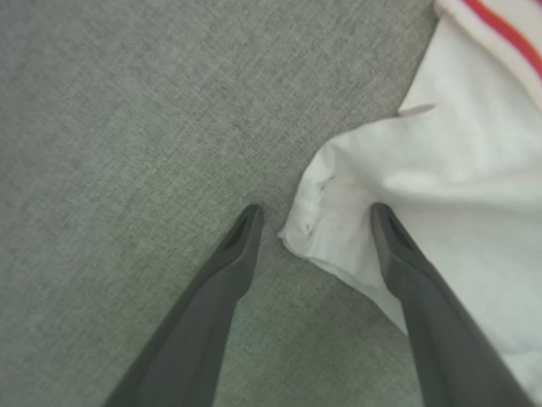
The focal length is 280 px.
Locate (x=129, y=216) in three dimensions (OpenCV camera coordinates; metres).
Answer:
(-0.047, 0.004, 0.099)

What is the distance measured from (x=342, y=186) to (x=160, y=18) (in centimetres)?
7.7

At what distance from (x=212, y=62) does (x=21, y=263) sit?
10.1 centimetres

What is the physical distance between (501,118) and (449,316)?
6.3 centimetres

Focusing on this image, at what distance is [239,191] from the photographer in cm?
9.1

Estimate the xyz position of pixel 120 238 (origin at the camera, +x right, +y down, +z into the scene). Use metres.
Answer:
(-0.051, 0.012, 0.101)

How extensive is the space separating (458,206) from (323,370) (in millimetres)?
75

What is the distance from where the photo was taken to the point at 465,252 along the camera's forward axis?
3.41 inches

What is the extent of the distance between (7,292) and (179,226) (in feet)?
0.251

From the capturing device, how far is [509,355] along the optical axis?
87mm

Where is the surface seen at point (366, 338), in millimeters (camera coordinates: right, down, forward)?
(34, 48, 95)

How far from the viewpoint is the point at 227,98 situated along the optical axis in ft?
0.284

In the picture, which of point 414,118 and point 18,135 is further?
point 18,135

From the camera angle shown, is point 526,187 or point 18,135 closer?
point 526,187

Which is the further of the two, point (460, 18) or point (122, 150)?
point (122, 150)

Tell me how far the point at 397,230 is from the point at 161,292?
0.274 feet

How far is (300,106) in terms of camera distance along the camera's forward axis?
0.083 m

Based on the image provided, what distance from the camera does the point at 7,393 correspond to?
124 mm

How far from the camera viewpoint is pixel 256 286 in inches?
3.81

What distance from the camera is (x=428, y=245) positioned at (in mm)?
89

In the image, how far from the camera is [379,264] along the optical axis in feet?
0.292
